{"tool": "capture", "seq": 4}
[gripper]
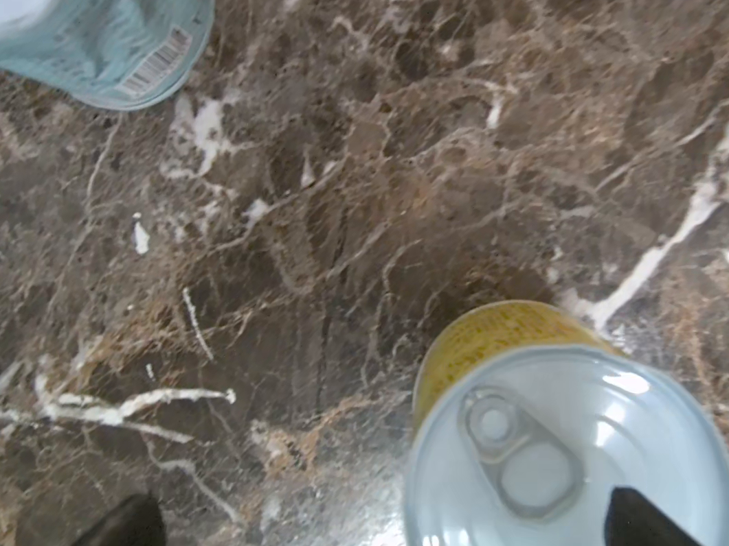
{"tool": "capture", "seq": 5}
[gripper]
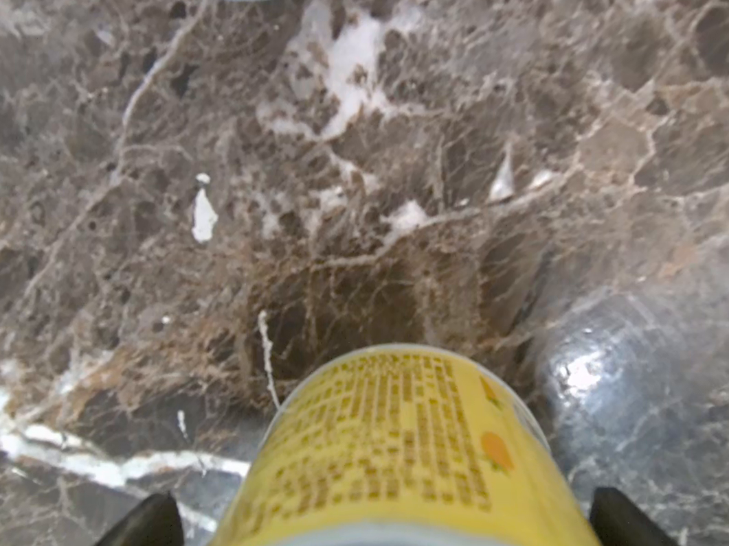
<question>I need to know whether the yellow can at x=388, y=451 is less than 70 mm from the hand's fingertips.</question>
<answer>yes</answer>
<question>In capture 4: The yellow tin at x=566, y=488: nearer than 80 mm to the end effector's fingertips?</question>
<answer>yes</answer>
